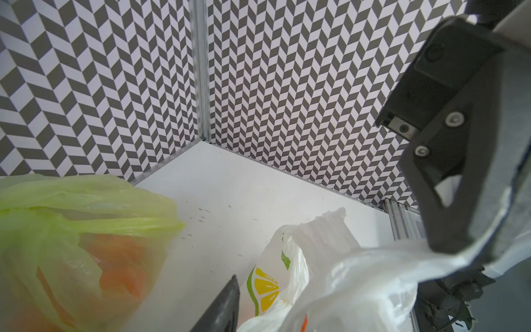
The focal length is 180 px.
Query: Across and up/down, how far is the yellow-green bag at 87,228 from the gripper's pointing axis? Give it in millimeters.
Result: Left: 228 millimeters / down: 62 millimeters
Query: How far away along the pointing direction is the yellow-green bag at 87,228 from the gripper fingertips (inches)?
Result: 4.2 inches
